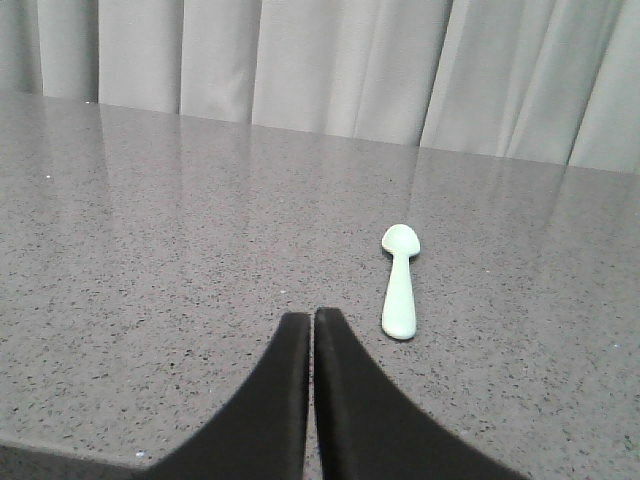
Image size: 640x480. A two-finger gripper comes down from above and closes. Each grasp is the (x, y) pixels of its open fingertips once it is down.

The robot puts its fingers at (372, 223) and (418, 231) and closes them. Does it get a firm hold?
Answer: No

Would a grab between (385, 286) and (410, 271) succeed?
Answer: No

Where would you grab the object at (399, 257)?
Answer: [[375, 274], [421, 282]]

